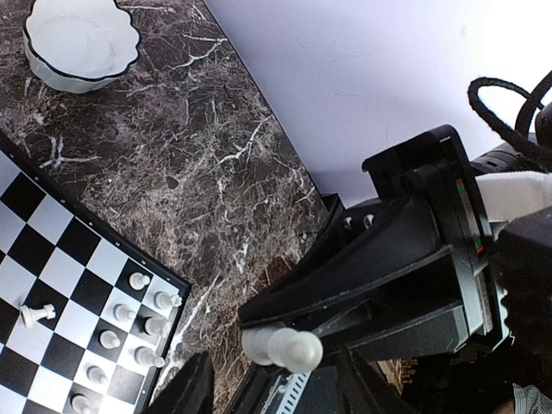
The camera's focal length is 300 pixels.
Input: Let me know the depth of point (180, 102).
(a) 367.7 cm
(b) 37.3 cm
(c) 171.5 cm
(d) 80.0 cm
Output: (b)
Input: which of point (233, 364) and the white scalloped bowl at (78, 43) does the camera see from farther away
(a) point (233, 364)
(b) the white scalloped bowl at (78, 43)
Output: (a)
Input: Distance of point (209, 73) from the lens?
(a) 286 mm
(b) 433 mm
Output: (b)
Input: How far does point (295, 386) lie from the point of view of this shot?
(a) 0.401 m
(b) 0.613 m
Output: (a)
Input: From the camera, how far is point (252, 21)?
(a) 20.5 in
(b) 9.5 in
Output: (a)
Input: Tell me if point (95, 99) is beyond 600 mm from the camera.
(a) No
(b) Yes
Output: (a)
